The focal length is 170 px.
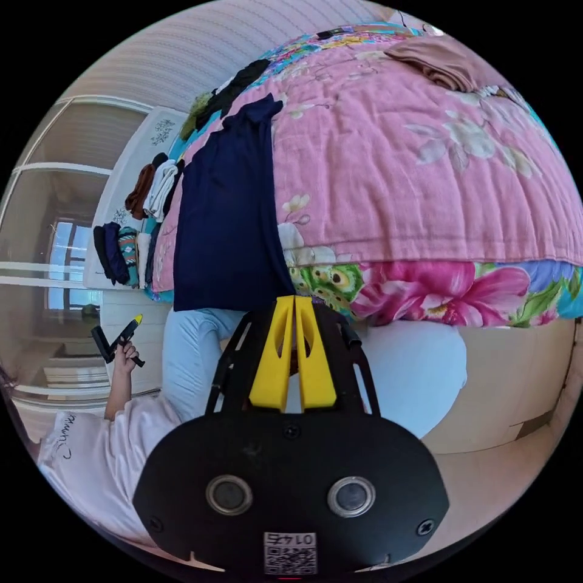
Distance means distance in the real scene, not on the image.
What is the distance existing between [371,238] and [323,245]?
2.67 inches

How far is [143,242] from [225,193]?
0.876 meters

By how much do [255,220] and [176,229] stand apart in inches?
20.56

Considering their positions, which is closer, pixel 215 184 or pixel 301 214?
pixel 301 214

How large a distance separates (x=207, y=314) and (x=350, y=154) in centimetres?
63.6

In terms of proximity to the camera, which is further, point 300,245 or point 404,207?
point 300,245

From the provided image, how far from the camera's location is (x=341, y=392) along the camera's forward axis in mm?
60

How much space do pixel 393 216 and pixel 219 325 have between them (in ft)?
2.151

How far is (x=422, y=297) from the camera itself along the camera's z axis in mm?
185

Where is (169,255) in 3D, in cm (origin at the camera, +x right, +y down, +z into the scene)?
(-53.1, -18.1, 61.3)

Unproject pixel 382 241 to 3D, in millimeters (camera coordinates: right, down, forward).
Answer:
(111, -69, 186)

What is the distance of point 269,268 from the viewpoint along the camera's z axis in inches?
11.66

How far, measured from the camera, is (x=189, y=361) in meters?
0.429

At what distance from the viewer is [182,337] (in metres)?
0.485

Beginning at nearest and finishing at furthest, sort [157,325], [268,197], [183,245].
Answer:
[268,197], [183,245], [157,325]

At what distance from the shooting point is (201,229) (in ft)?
1.359

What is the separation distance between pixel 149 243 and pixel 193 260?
75.1 cm

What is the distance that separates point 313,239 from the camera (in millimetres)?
235

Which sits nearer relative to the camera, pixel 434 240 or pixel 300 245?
pixel 434 240

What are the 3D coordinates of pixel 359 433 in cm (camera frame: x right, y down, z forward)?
(2.2, 4.4, 4.2)

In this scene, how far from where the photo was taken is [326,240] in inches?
8.88

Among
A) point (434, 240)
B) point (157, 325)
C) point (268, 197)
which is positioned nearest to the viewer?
point (434, 240)

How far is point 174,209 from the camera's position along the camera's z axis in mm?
642
